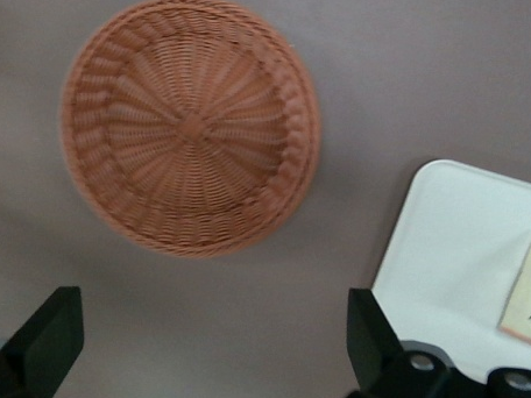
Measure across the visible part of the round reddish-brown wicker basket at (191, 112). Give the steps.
Actual span ≈ 28.9 cm
Edge pixels: (62, 126), (319, 126)
Span in pixels = 319 - 62 = 257 px
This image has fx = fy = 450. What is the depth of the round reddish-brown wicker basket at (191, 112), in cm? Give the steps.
Distance from the camera = focal length × actual span / span in pixels = 450 × 28.9 / 257 = 50.6 cm
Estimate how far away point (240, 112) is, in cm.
52.8
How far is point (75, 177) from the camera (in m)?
0.523
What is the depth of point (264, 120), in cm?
52.7
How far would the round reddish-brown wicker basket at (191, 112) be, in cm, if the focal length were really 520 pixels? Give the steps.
Distance from the camera = focal length × actual span / span in pixels = 520 × 28.9 / 257 = 58.5 cm
